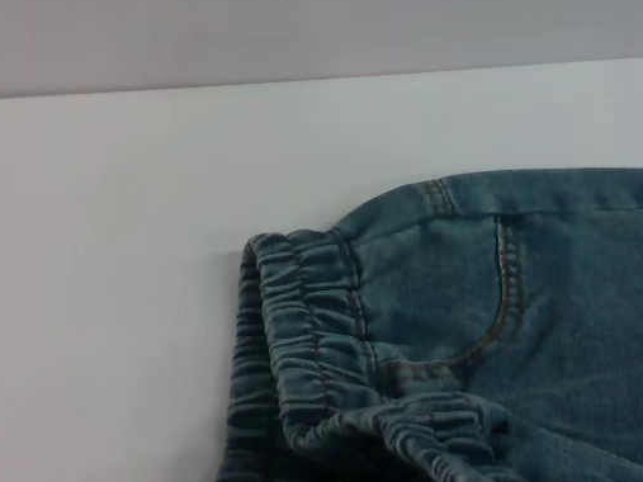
Checking: how far is the spot at (64,445) from my camera right now?
[A] 16.4 cm
[B] 34.1 cm
[B]

Checking: how far is the spot at (362,452) from my camera right now?
[A] 32.3 cm
[B] 21.2 cm
[A]

Checking: how far is the spot at (629,185) from my camera right now?
[A] 45.4 cm
[B] 98.1 cm
[C] 21.0 cm
[D] 212.0 cm
[A]

Checking: how far is the spot at (22,149) from my camera right now?
[A] 90.0 cm
[B] 181.5 cm
[C] 44.7 cm
[C]

Checking: how far is the spot at (227,360) from my camera right now?
[A] 37.2 cm
[B] 24.9 cm
[A]

Checking: how far is the spot at (102,78) from my camera right now?
[A] 26.8 cm
[B] 15.2 cm
[C] 47.2 cm
[C]

